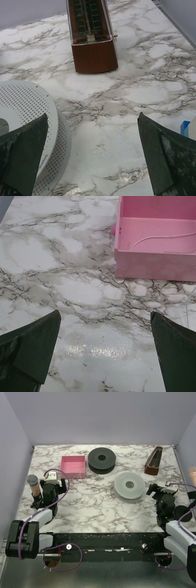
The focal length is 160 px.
gripper tip distance to the pink box at (171, 245) (mm): 221
